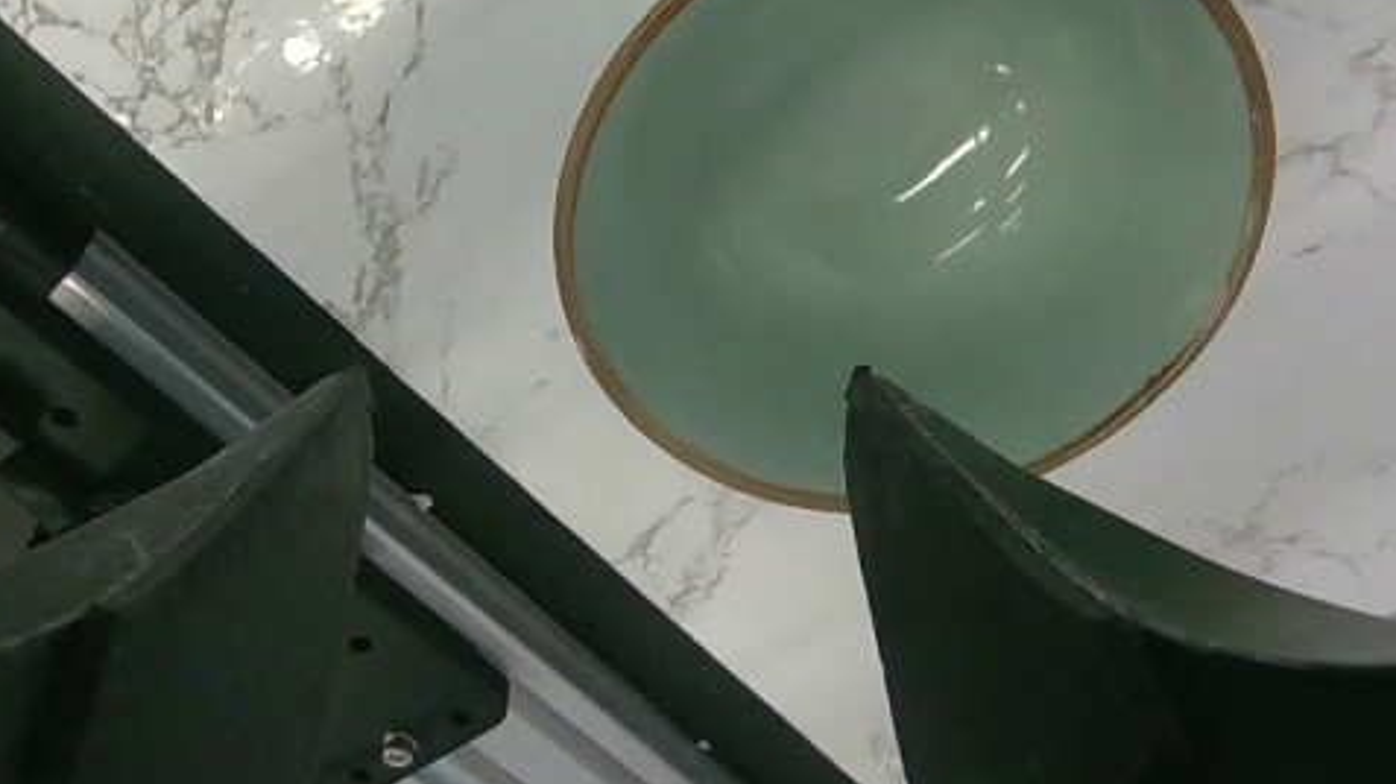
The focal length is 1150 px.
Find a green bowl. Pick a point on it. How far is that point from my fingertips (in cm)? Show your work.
Where the fingertips would meet: pixel (603, 411), depth: about 14.9 cm
Green bowl: pixel (937, 138), depth: about 23.6 cm
Ahead = object depth - fingertip depth = 23.6 - 14.9 = 8.7 cm
Right of the fingertips: about 6.8 cm
Down from the fingertips: about -4.4 cm
Total distance = sqrt(ahead^2 + right^2 + down^2) = sqrt(8.7^2 + 6.8^2 + (-4.4)^2) = 11.9 cm
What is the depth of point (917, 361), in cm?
23.8
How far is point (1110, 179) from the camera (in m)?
0.22
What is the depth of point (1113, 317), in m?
0.21
